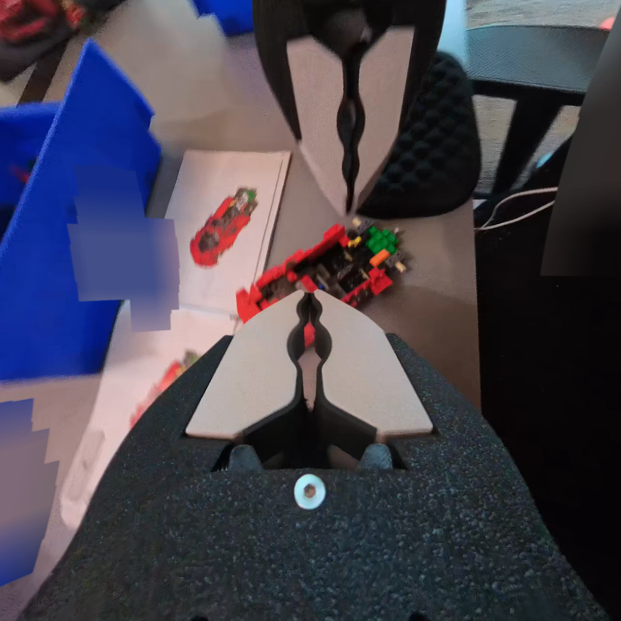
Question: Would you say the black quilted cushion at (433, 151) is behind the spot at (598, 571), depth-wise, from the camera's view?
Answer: Yes

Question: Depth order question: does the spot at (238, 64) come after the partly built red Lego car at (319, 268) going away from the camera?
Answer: Yes

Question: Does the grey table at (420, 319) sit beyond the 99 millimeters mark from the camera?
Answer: Yes

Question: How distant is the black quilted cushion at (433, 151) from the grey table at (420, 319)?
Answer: Looks like 148 millimeters.

